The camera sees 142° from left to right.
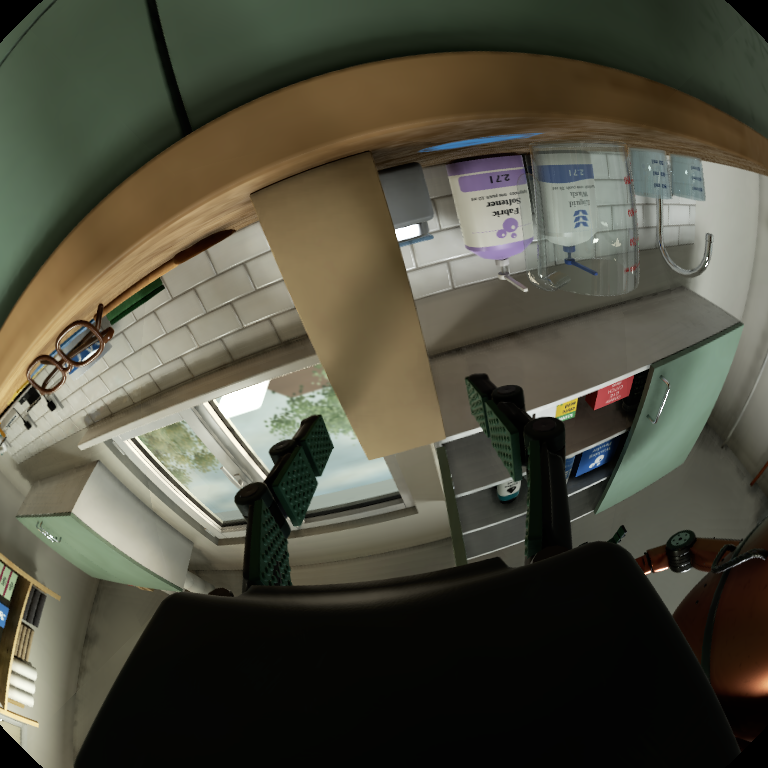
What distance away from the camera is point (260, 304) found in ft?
2.284

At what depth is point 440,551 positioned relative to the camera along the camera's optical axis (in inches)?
57.21

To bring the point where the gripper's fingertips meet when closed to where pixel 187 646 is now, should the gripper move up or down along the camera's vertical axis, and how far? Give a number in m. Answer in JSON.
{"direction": "down", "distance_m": 0.022}

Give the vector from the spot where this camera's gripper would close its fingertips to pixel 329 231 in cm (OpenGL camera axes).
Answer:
(-3.3, 9.5, 3.6)

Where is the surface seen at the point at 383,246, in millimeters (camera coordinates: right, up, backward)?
(0, 66, -139)

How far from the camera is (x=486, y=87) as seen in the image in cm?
7.0

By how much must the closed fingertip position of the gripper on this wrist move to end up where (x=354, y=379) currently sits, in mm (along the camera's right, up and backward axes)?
(-24, 26, -14)

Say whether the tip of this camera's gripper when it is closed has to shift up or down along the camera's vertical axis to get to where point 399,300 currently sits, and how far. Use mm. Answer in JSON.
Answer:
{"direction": "up", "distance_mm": 67}

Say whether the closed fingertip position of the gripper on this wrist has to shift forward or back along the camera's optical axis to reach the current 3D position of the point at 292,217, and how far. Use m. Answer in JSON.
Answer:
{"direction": "back", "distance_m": 0.043}

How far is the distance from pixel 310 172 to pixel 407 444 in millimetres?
181

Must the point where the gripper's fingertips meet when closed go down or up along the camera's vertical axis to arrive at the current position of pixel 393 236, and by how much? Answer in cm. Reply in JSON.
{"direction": "up", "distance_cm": 9.4}

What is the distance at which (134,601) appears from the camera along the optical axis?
142.5 centimetres

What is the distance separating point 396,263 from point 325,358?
0.065 m

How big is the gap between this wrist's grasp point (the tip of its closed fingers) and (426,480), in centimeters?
107.1

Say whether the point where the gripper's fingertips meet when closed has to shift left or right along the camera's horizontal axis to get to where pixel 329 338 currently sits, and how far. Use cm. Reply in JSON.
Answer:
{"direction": "left", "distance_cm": 3.6}

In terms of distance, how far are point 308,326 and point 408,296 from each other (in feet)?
0.180

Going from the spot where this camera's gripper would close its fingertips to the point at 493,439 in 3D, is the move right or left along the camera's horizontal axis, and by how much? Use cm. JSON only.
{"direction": "right", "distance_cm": 4.4}

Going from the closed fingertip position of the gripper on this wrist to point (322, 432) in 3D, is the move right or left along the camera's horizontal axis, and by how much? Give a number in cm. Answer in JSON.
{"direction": "left", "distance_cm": 4.3}

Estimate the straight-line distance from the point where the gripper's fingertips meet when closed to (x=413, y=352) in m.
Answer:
0.043

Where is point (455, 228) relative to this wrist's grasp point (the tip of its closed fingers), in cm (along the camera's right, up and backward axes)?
(15.8, 38.2, -47.1)
